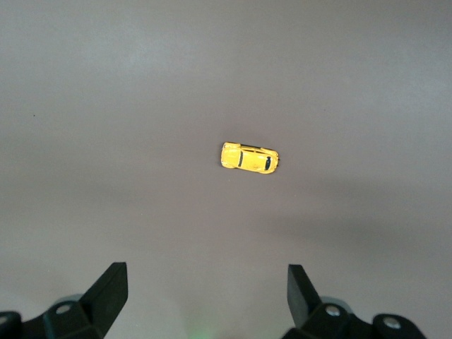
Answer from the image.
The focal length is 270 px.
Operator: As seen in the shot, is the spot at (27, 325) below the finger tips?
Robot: Yes.
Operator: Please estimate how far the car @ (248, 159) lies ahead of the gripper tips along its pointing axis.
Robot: 33.7 cm.
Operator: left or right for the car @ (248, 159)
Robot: Right.
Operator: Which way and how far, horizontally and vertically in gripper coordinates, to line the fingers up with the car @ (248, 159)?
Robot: Right: 5.2 cm, up: 4.1 cm.
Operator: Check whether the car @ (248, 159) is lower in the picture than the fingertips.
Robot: No.
